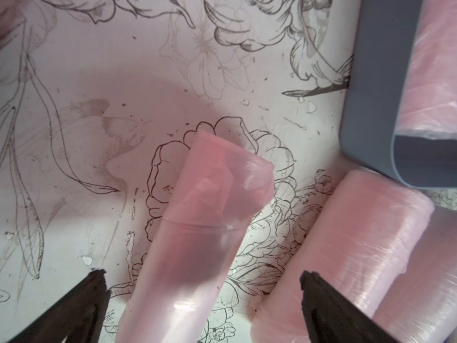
Prompt: To find the roll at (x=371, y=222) in a copy of this photo rotated 180 degrees, should you look on the right or left?
Response: left

Prompt: In a 180-degree rotated copy of this photo, is the gripper to the left of the roll?
Response: no

Prompt: Is the part of the blue-grey storage box at (x=392, y=157) lost if only the right half of the frame is kept?
Response: no

Prompt: Is a right pan the correct fix for the blue-grey storage box at (x=392, y=157) being off-centre?
Response: yes

